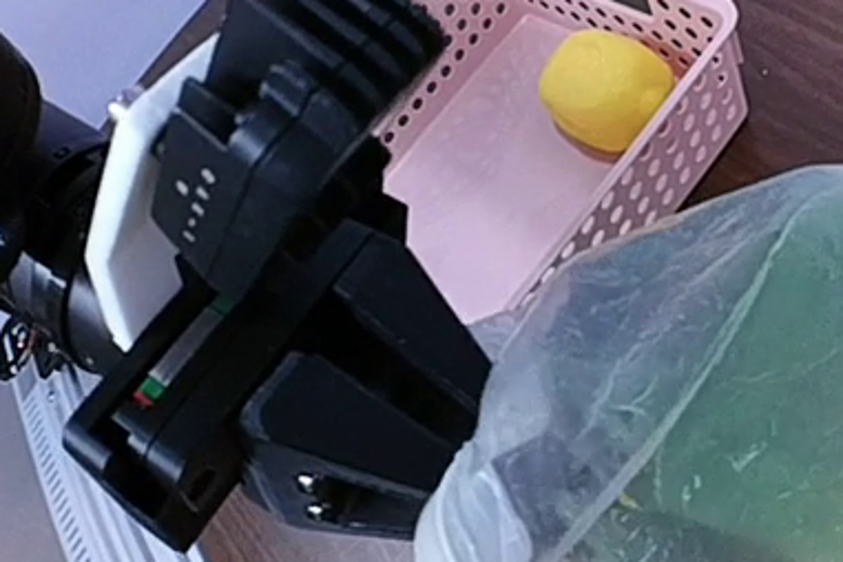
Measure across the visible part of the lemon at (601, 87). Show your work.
Actual size ≈ 6.4 cm
Endpoints: (568, 134), (635, 41)
Size in the image = √((635 − 568)² + (134 − 41)²) = 115 px
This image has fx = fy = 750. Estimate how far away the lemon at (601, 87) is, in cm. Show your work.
Distance from the camera = focal length × actual size ÷ size in the image = 750 × 6.4 ÷ 115 = 41.7 cm
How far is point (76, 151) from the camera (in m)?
0.174
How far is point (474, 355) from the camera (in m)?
0.158
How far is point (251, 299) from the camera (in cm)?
14.9
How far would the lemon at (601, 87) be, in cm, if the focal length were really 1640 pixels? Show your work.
Distance from the camera = focal length × actual size ÷ size in the image = 1640 × 6.4 ÷ 115 = 91.3 cm
